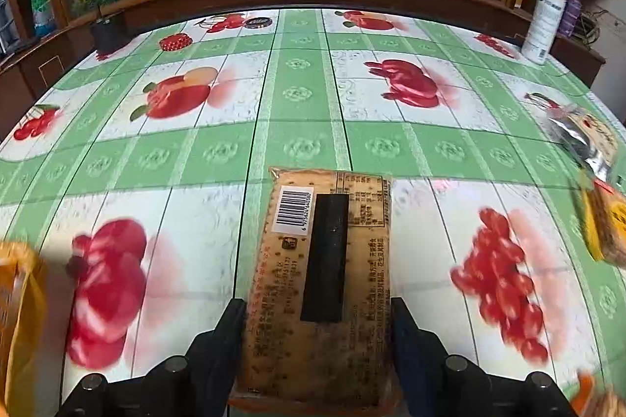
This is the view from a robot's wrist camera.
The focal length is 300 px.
> Distance from camera: which is greater, the brown cracker packet or the small black pot? Return JSON.
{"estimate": "small black pot"}
> What's the z-distance of the fruit-print tablecloth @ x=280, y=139 from the camera in metres? Return JSON.
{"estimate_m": 0.187}
> Is the brown cracker packet's width under 0.07 m? Return JSON.
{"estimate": true}
